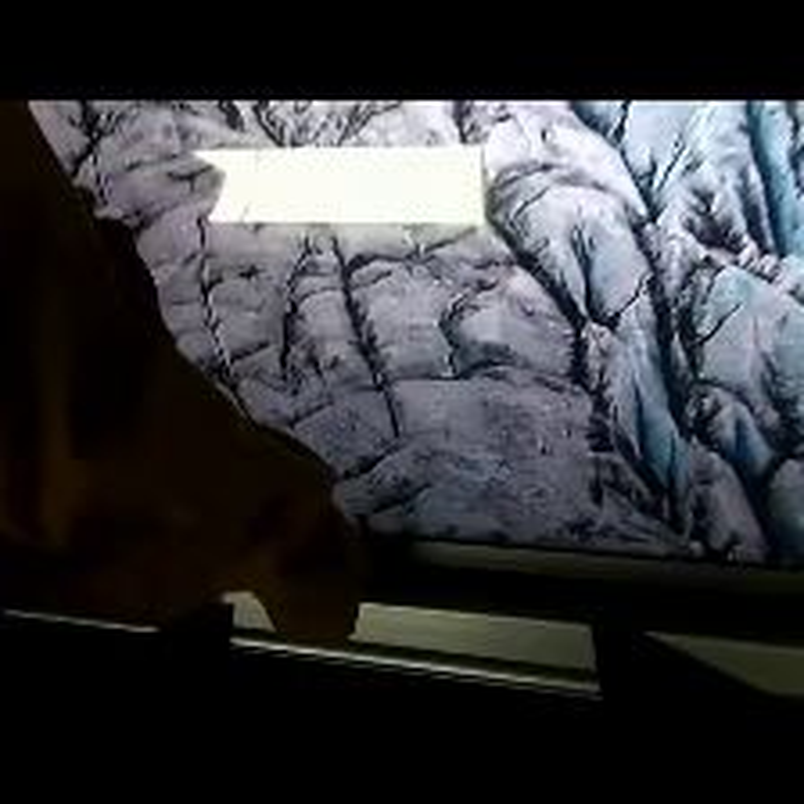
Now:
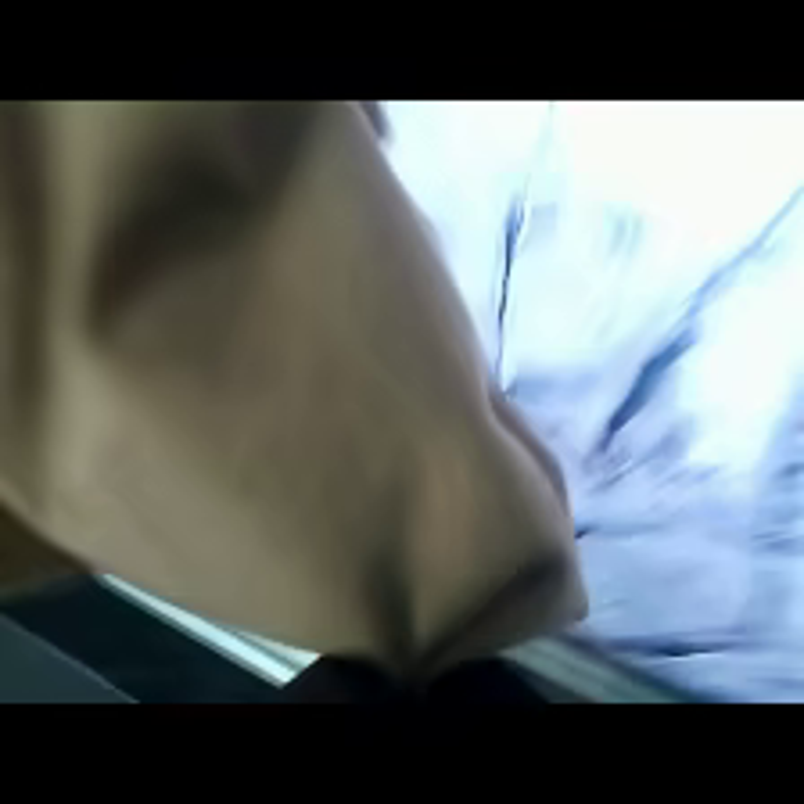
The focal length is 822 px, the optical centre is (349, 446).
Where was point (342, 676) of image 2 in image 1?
on the gripper
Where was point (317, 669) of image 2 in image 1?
on the gripper
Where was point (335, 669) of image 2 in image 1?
on the gripper
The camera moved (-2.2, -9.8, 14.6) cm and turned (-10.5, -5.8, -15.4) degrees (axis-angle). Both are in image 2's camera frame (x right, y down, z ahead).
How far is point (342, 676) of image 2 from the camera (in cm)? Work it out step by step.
In image 1: it moves with the camera, so can't triangulate
Depth by eye: about 12.3 cm
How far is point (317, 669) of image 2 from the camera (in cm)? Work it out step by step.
In image 1: it moves with the camera, so can't triangulate
Depth by eye: about 12.5 cm
